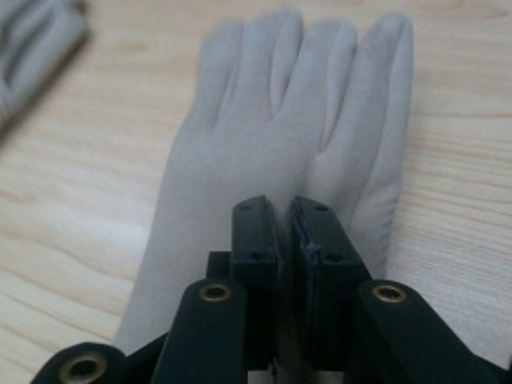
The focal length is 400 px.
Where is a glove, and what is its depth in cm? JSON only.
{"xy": [292, 131], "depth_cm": 14.4}
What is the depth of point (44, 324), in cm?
12.5
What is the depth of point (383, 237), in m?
0.116
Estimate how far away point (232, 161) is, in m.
0.141
